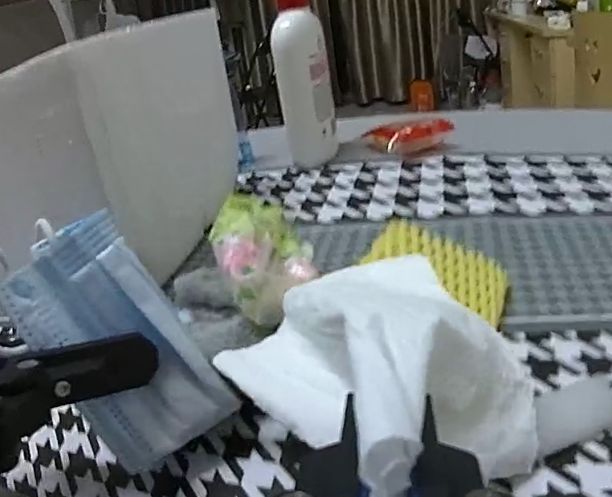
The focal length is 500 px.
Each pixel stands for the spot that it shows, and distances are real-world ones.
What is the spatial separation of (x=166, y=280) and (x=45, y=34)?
3.45 metres

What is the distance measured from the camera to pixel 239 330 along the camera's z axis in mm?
221

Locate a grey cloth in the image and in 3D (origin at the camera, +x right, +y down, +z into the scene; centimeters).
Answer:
(210, 297), at (-5.2, 2.6, 26.0)

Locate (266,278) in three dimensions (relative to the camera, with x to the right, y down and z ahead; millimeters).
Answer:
(-18, 13, 220)

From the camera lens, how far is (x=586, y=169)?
1.170 ft

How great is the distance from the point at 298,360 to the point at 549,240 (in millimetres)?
190

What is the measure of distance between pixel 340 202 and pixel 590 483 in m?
0.28

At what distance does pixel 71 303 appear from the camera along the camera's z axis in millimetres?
157

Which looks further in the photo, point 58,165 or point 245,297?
point 58,165

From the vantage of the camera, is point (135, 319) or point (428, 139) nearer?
point (135, 319)

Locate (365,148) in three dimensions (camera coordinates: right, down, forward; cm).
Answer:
(5.7, -9.9, 47.9)

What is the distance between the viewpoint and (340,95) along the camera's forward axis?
3993 mm

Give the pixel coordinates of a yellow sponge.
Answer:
(442, 272)

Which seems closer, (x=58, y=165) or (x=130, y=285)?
(x=130, y=285)

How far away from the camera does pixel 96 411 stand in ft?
0.52

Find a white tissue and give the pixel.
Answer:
[420, 352]

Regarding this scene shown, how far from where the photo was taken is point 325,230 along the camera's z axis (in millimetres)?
338

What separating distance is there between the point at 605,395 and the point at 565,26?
181.8 centimetres

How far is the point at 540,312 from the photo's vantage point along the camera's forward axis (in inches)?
8.56

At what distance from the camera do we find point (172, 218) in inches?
12.69

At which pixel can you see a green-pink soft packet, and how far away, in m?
(257, 257), 0.220 m
